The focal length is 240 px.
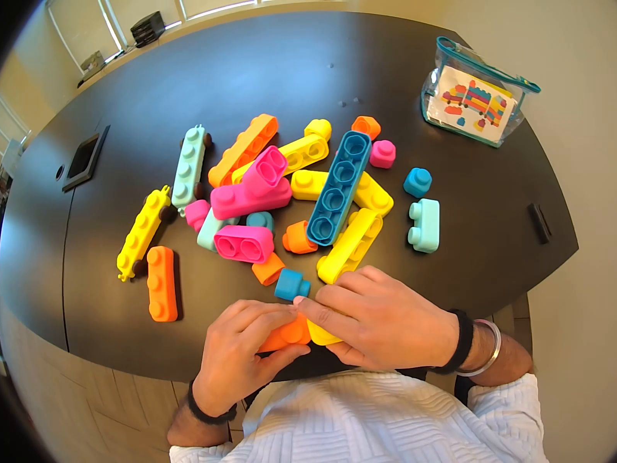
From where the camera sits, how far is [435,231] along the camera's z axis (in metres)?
0.348

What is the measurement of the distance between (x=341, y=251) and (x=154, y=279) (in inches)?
12.59

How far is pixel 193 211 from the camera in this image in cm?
37.5

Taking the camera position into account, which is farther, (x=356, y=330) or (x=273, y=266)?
(x=273, y=266)

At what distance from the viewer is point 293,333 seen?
0.851 feet

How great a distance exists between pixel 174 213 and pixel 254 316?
0.304 metres

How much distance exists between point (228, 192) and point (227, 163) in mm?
88

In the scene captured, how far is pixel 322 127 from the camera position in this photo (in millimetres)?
415

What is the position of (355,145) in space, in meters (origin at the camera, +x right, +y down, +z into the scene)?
(0.076, -0.142, 0.368)

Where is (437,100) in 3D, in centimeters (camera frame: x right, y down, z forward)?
(28.8, -29.9, 42.3)

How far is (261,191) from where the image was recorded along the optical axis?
322mm

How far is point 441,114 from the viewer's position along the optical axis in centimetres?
43.4

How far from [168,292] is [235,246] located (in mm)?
164

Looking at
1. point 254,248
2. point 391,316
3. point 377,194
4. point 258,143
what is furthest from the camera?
point 258,143

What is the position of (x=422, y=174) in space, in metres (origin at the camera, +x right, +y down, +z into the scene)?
(0.203, -0.102, 0.383)

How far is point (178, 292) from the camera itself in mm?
381

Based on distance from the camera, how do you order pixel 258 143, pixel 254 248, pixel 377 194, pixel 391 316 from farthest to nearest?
pixel 258 143 > pixel 377 194 > pixel 254 248 > pixel 391 316

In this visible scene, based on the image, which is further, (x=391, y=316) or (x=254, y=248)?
(x=254, y=248)

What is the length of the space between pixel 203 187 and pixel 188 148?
0.091m

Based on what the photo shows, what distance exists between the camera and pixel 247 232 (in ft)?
1.074

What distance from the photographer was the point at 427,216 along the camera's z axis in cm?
35.8

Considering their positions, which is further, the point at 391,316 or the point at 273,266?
the point at 273,266

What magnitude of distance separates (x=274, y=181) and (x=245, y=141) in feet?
0.480
